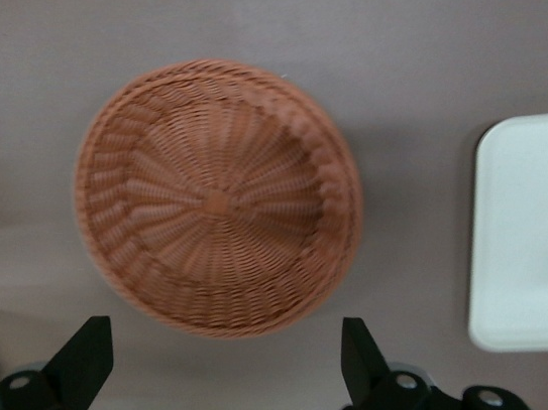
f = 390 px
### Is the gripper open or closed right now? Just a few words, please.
It's open.

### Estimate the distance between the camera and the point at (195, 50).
39.5 cm from the camera.

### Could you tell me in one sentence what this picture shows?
A round, reddish-brown woven basket sits on a plain grey surface, with a pale, round-cornered object partly in view at the right and two black gripper fingers at the bottom edge.

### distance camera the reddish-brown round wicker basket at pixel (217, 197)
It's about 43.0 cm away.

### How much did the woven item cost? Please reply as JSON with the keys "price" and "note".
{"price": null, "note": "The price can't be told from the photo."}

